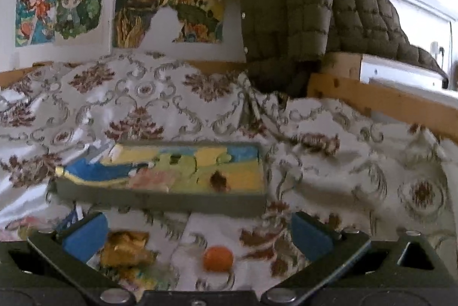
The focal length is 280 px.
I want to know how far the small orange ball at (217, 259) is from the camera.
about 30.6 cm

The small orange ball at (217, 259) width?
about 3.6 cm

